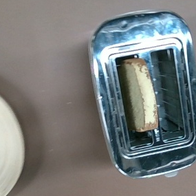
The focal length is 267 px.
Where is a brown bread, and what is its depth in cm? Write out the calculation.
Position in the image: (139, 94)
Edge pixels: (131, 58), (145, 130)
Size in pixels = √((145 - 131)² + (130 - 58)²) = 73 px
True size ≈ 10.6 cm
Distance = focal length × true size / size in pixels = 267 × 10.6 / 73 = 38.8 cm
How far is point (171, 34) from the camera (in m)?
0.379
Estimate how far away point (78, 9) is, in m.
0.521
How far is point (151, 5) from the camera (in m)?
0.538
